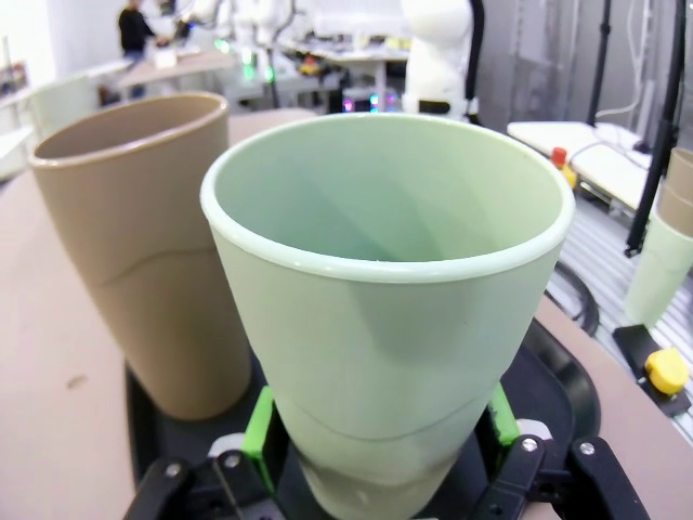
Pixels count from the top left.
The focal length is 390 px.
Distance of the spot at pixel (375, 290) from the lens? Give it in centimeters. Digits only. 5.8
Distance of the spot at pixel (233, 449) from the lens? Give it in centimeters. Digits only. 10.2
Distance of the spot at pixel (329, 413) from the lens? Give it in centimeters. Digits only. 8.5
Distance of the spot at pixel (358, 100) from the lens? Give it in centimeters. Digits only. 261.9
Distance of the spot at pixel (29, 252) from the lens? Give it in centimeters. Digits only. 33.5
